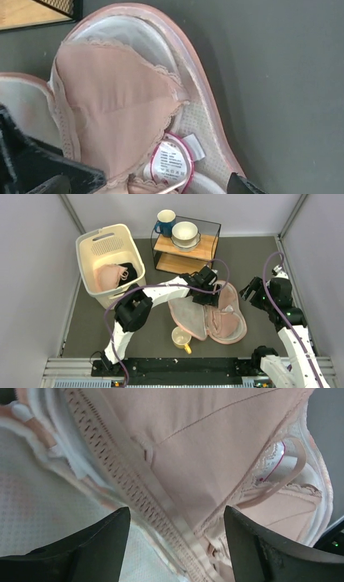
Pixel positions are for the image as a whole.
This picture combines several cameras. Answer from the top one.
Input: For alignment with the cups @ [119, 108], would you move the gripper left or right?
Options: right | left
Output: left
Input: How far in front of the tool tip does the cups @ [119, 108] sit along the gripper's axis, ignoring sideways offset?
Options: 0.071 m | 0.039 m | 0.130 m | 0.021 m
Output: 0.130 m
